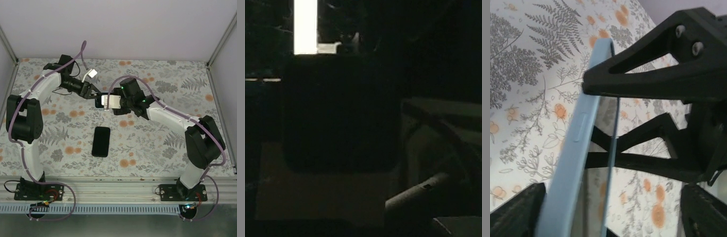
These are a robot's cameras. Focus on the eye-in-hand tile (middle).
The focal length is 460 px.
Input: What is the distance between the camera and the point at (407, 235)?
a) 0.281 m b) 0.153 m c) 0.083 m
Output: c
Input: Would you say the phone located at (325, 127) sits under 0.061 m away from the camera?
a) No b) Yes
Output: a
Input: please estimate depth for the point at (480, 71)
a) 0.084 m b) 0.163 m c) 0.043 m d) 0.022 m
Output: a
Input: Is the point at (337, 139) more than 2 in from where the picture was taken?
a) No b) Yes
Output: b
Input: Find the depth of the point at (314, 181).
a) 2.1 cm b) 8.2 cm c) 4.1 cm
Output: b
